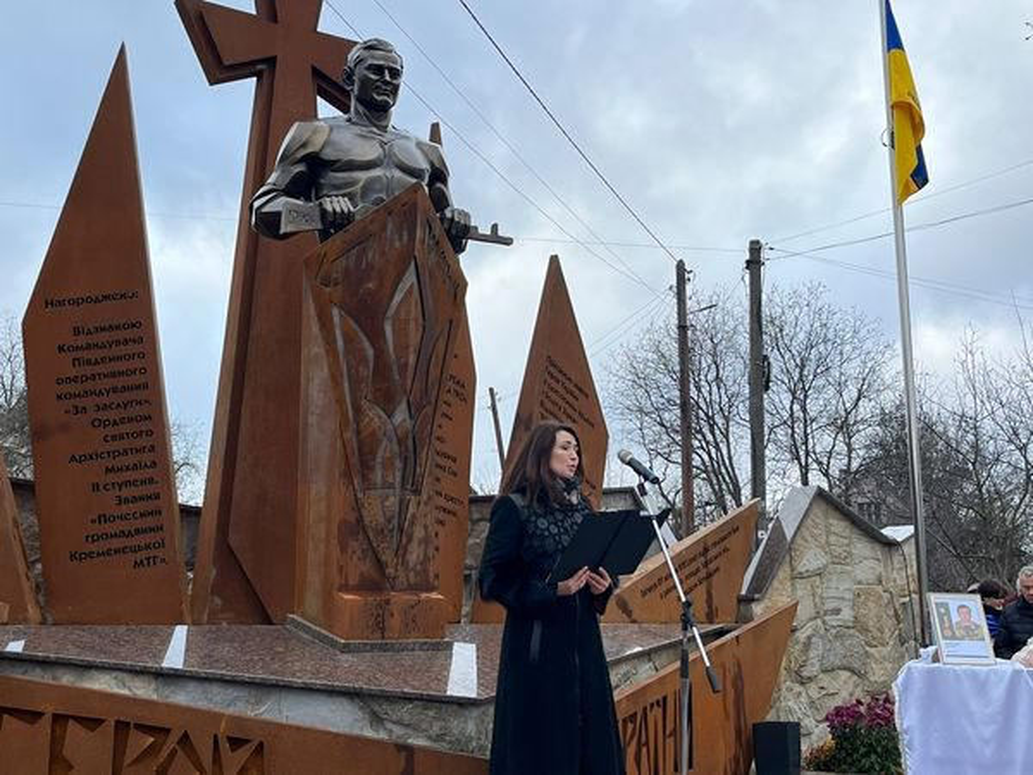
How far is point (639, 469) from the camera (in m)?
3.800
